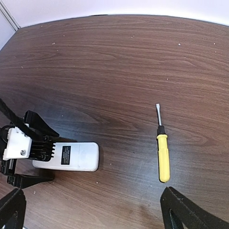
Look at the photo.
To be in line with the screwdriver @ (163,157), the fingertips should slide 0.12 meters to the right.
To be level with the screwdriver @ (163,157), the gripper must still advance 0.13 meters.
